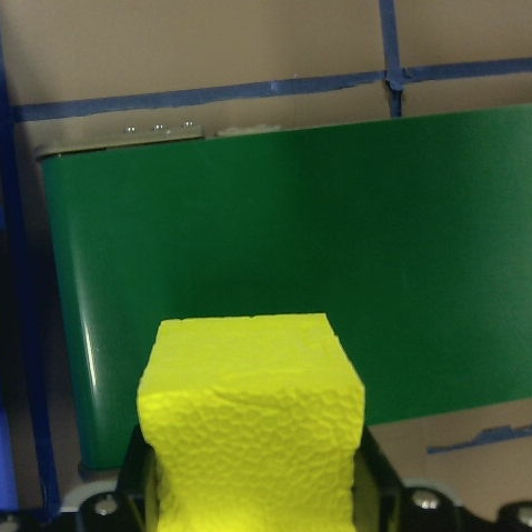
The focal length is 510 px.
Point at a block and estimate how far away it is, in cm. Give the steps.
Location: (251, 400)
Opposite edges: (140, 423), (362, 423)
Size in pixels = 362 - 140 = 222 px
Real size ~ 5.9 cm
Depth = focal length * real size / size in pixels = 510 * 5.9 / 222 = 13.6 cm
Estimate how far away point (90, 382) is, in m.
0.24
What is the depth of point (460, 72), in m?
0.33
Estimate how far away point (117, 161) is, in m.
0.24
